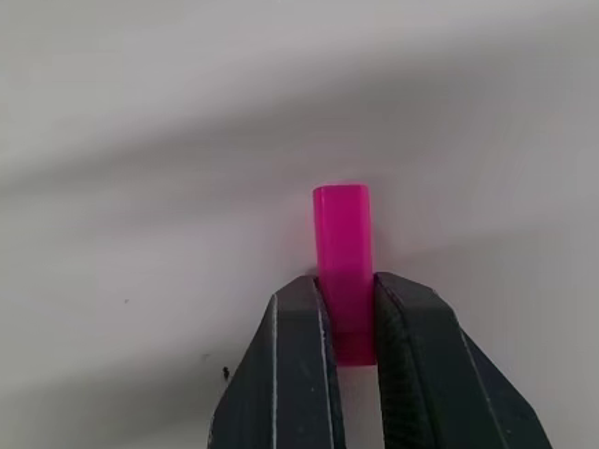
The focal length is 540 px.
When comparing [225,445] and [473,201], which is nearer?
[225,445]

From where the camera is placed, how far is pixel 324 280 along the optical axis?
3.64 inches

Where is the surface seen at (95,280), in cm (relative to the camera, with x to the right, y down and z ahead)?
(-3.9, 1.1, 10.2)

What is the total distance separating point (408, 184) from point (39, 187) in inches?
2.97

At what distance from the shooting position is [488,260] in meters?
0.12

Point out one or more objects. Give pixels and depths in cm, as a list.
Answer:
- cap [341,246]: 9.3 cm

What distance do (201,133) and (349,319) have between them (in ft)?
0.16

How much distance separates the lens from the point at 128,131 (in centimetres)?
11.0

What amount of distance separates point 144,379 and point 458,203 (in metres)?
0.07

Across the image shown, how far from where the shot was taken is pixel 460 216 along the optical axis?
11.7 cm

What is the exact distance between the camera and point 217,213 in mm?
109

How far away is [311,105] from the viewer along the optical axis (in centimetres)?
11.9

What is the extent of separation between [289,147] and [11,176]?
56 millimetres

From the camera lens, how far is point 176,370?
0.10 m

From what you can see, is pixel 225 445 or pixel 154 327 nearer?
pixel 225 445

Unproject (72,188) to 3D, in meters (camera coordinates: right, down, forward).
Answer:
(-0.045, -0.007, 0.106)

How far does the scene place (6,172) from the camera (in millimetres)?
105
